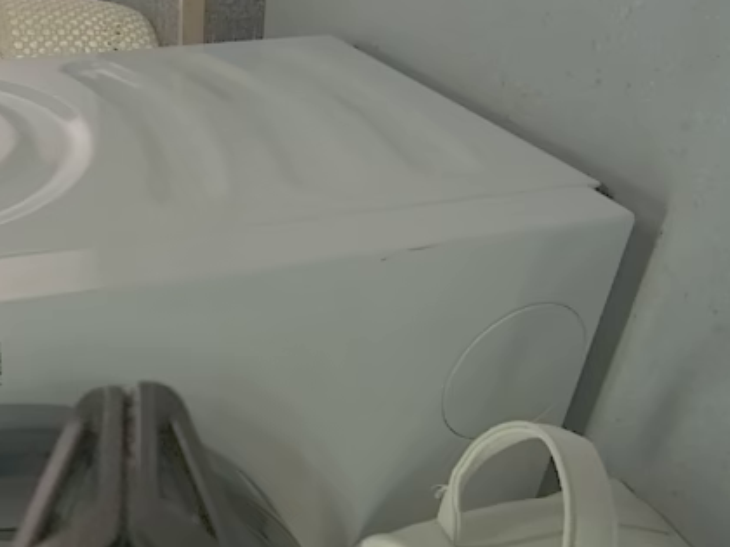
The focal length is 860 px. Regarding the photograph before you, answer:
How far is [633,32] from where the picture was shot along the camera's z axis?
2.107 feet

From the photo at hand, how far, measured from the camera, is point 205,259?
487 millimetres

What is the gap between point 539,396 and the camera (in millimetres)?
675

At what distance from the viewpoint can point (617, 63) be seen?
658 millimetres

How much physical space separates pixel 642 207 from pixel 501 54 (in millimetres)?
191

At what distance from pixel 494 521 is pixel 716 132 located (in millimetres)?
277

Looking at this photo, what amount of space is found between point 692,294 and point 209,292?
1.054 feet

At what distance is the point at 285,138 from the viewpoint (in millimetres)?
663

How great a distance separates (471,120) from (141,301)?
37.2cm

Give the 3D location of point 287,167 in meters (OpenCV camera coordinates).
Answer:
(-0.056, -0.075, 0.613)

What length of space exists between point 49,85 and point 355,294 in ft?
1.146

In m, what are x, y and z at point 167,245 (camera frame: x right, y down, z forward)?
(-0.114, -0.016, 0.486)

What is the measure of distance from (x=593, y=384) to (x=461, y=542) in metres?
0.212

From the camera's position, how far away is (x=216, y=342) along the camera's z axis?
1.683 feet

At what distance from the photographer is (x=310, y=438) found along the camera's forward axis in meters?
0.587

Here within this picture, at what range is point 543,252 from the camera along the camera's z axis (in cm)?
60.3

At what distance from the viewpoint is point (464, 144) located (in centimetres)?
69.3

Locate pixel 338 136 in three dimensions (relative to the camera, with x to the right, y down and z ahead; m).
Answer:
(-0.024, -0.105, 0.676)
